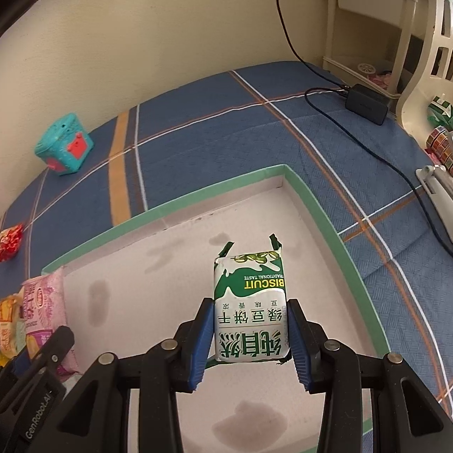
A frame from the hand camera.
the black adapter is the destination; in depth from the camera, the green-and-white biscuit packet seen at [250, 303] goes farther
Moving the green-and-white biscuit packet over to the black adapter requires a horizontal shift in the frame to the right.
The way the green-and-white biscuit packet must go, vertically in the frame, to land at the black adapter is up.
